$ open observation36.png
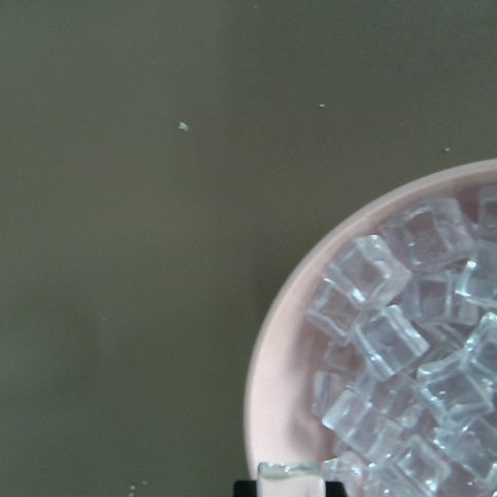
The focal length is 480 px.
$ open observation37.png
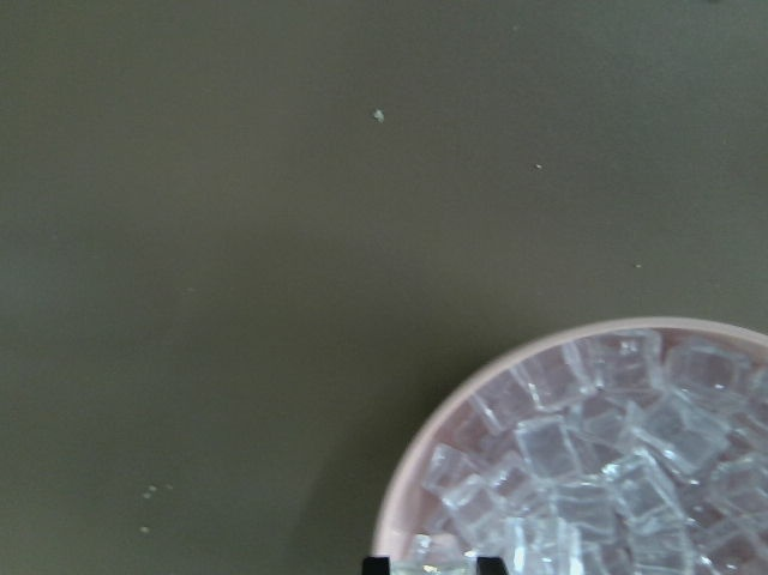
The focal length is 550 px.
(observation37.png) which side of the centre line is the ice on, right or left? Right
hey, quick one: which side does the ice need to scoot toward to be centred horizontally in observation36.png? Left
